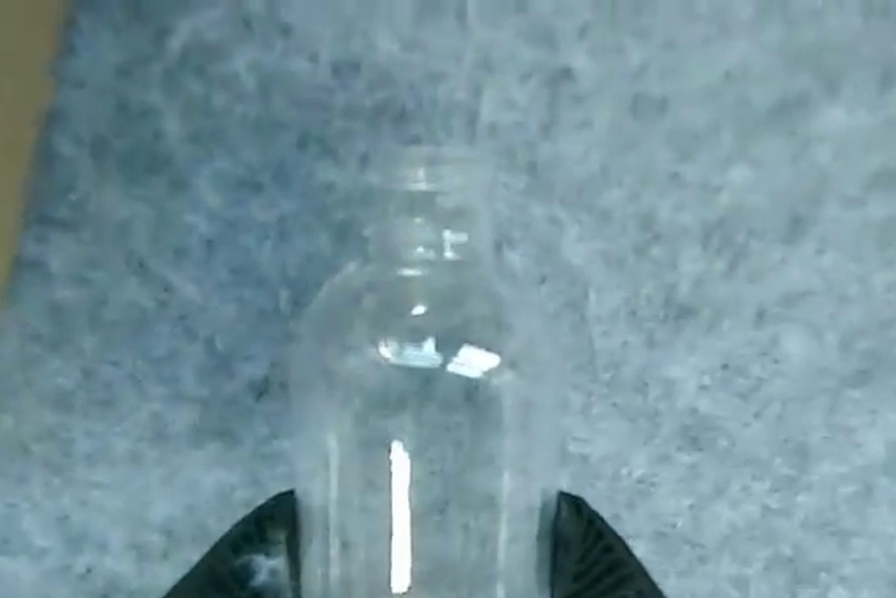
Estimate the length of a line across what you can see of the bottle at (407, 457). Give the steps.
Real size ≈ 4.7 cm
Opposite edges: (296, 455), (555, 460)
Size in pixels = sqrt((555 - 296)^2 + (460 - 455)^2) = 259 px
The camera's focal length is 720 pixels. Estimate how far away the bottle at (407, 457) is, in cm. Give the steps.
Depth = focal length * real size / size in pixels = 720 * 4.7 / 259 = 13.1 cm
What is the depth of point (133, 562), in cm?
14.0
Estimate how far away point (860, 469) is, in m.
0.137
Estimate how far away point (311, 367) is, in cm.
12.3
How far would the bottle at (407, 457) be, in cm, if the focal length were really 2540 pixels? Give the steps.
Depth = focal length * real size / size in pixels = 2540 * 4.7 / 259 = 46.1 cm
